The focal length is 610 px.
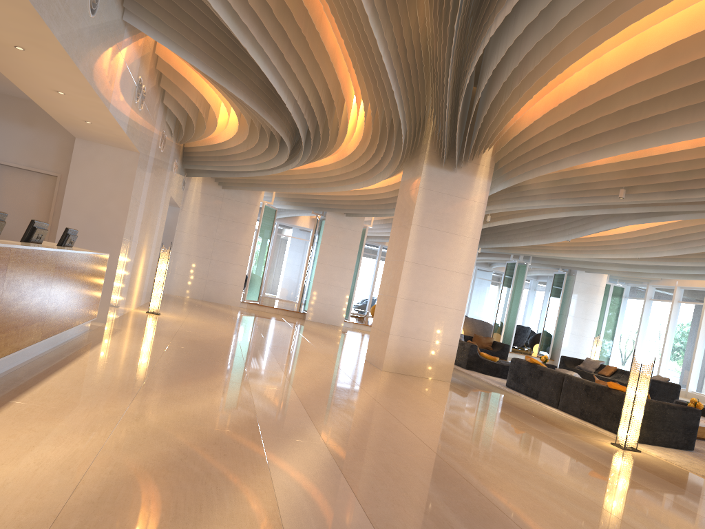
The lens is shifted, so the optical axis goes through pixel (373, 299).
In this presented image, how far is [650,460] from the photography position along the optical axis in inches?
271

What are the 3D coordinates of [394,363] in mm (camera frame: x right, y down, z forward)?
(344, 1067, 10251)

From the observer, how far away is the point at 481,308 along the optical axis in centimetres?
2925

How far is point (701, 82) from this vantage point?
5.94m

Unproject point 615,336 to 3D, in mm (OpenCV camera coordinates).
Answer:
(9020, 1371, 22805)

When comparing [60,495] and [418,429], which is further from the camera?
[418,429]

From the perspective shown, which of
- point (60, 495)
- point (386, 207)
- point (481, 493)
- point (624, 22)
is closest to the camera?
point (60, 495)

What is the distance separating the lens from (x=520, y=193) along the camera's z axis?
39.1 ft

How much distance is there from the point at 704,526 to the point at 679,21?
4240mm

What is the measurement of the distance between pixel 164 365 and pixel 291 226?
67.2 ft

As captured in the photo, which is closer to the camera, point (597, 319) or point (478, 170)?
point (478, 170)

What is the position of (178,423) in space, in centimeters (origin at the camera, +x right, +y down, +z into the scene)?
(-144, 91, 450)

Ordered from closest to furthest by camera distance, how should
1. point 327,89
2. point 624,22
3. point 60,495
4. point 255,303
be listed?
point 60,495, point 624,22, point 327,89, point 255,303

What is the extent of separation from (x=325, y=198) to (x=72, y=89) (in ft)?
41.2

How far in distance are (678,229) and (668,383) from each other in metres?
3.56

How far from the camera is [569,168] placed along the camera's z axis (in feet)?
33.7

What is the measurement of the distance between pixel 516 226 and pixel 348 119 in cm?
844

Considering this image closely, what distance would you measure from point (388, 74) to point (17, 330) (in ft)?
14.0

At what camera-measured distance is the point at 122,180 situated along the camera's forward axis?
9.09 metres

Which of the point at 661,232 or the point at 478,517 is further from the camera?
the point at 661,232

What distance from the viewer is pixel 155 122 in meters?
10.1

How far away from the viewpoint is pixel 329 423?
548cm

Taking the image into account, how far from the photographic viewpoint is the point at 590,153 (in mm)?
8094
